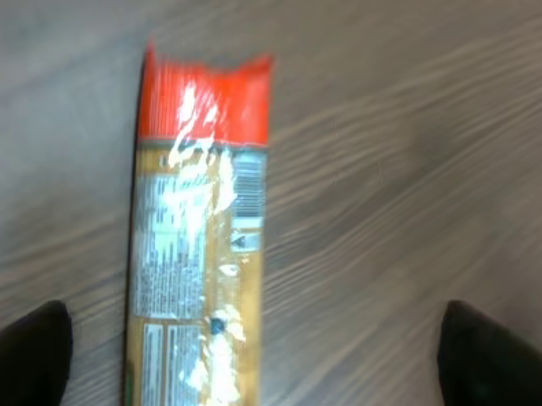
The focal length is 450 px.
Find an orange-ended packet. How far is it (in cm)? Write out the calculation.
Position in the image: (201, 148)
Endpoints: (133, 231), (262, 236)
Span in the image = √((262 - 133)² + (236 - 231)²) = 129 px
Physical span ≈ 7.7 cm
Depth = focal length × physical span / span in the image = 450 × 7.7 / 129 = 26.9 cm
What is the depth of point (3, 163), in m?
0.26
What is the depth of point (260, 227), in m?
0.28
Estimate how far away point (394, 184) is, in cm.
35.1
